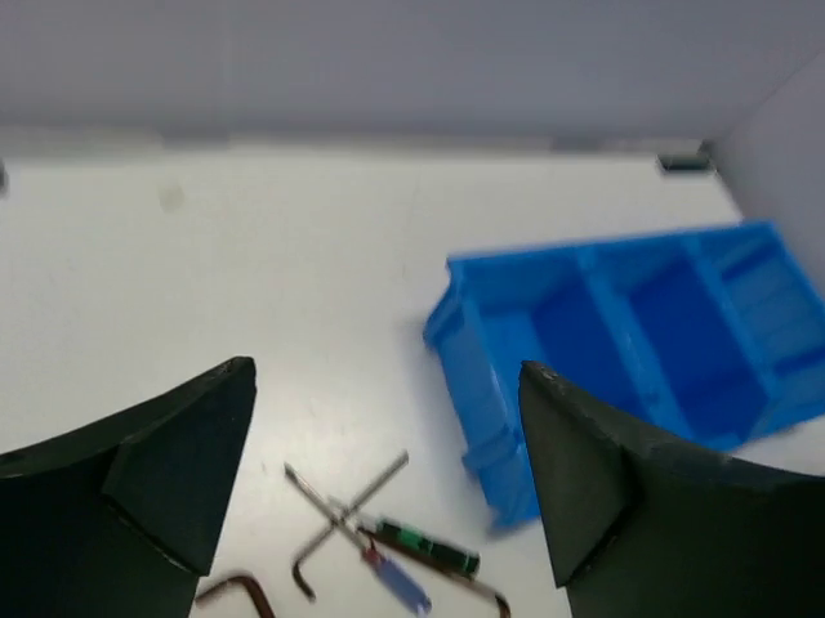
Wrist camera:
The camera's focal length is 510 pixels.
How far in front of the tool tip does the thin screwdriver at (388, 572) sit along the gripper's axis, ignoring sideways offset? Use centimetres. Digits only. 1.9
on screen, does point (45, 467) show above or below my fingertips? below
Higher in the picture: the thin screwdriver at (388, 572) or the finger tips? the finger tips
